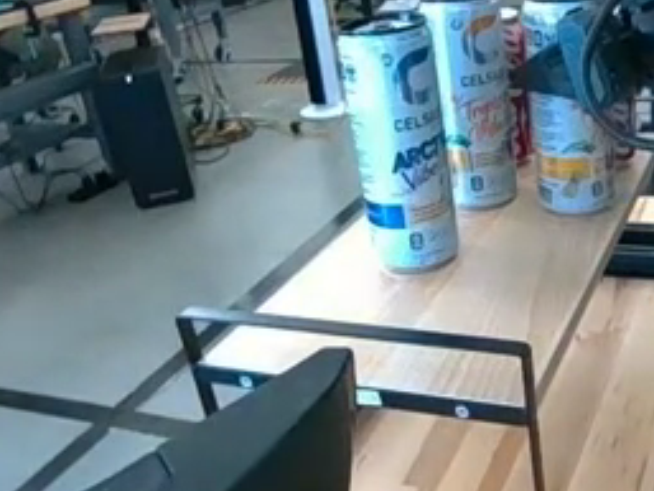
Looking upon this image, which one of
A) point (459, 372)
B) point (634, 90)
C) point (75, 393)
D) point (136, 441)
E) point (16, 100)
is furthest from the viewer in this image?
point (16, 100)

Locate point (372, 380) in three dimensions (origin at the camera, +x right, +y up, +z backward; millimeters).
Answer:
(25, -70, -433)

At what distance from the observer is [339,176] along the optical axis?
3.786 m

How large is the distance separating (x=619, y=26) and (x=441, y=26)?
129 mm

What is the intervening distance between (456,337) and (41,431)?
2.160 m

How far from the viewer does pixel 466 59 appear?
54.8cm

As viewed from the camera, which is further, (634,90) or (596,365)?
(596,365)

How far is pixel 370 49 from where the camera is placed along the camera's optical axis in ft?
1.575

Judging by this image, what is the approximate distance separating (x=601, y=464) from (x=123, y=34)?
371.3 cm

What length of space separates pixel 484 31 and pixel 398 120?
10.9 cm

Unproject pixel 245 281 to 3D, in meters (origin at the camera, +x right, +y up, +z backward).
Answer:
(-0.262, -0.124, -2.987)

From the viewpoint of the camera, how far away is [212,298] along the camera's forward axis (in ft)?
9.527

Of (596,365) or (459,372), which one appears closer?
(459,372)

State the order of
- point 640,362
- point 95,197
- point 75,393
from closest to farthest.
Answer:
point 640,362 < point 75,393 < point 95,197

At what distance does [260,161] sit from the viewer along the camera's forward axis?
415.0 centimetres

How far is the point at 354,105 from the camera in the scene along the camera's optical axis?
1.647ft

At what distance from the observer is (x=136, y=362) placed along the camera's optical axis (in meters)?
2.598

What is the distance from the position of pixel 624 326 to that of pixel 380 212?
0.296 meters

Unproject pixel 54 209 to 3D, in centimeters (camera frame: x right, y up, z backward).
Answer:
(-116.6, 15.8, -398.2)

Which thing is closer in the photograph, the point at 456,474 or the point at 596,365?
the point at 456,474

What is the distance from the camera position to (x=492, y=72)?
56.3 cm

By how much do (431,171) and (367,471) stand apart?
8.93 inches

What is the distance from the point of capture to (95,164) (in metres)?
4.322
